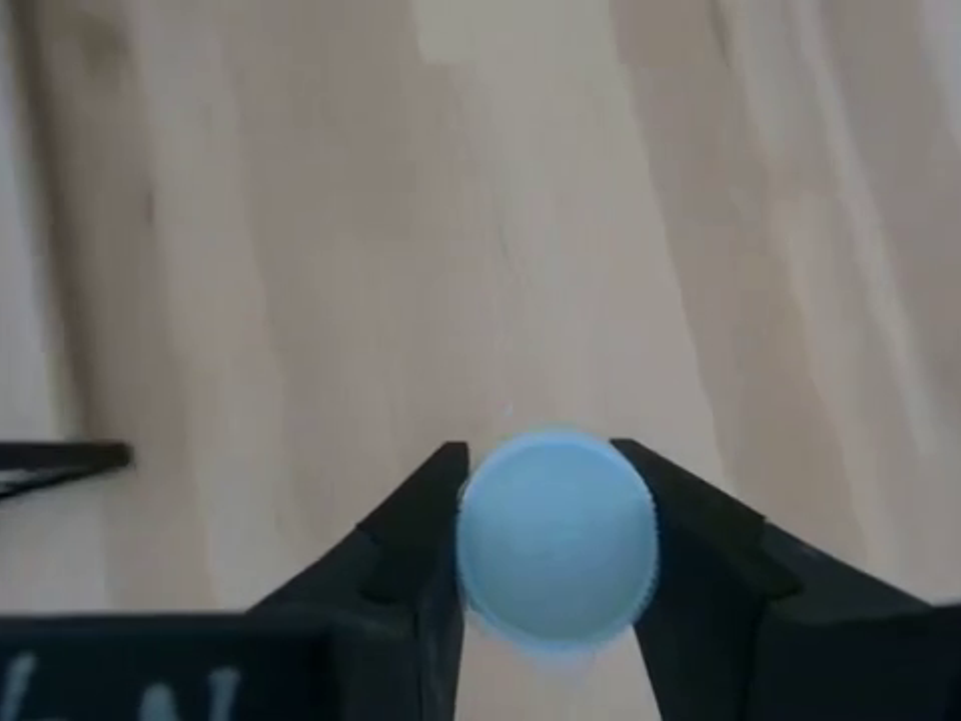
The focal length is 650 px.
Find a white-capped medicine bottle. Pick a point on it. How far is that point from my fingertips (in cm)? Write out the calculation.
Where the fingertips would meet: at (540, 465), depth ≈ 10.9 cm
White-capped medicine bottle: at (555, 541), depth ≈ 8.0 cm
Forward = object depth − fingertip depth = 8.0 − 10.9 = -2.9 cm
Right of the fingertips ≈ -0.1 cm
Down from the fingertips ≈ 0.5 cm
Straight-line distance = √(forward² + right² + down²) = √((-2.9)² + (-0.1)² + 0.5²) = 2.9 cm
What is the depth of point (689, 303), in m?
0.298
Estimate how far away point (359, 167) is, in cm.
31.7
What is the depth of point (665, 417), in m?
0.292
